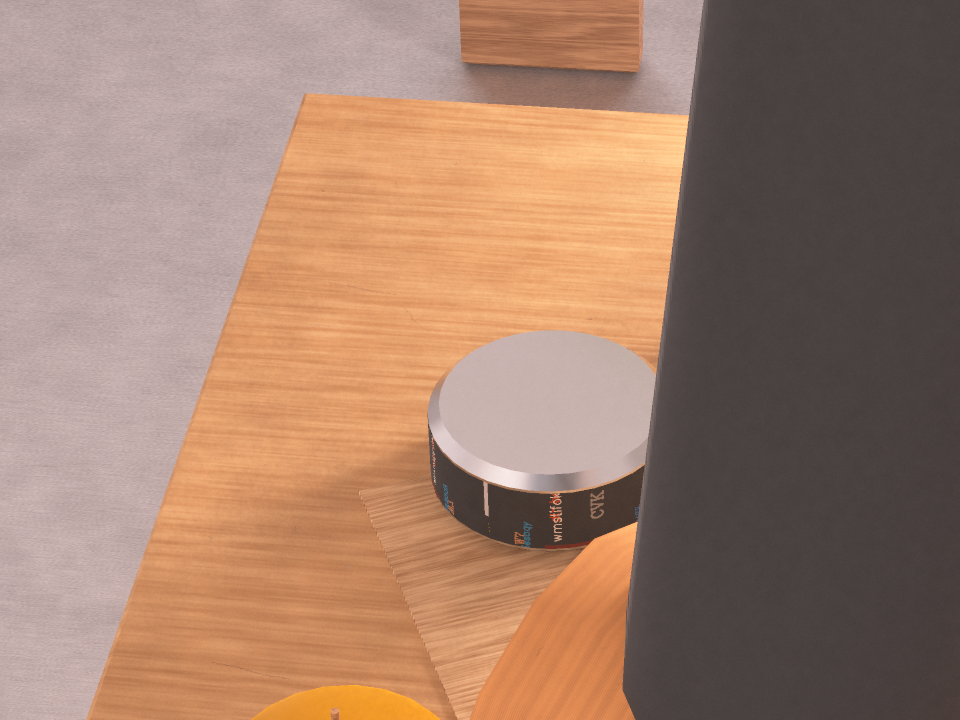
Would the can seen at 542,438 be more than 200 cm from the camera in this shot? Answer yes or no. no
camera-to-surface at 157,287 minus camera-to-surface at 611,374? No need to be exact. 117 cm
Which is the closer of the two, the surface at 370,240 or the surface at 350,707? the surface at 350,707
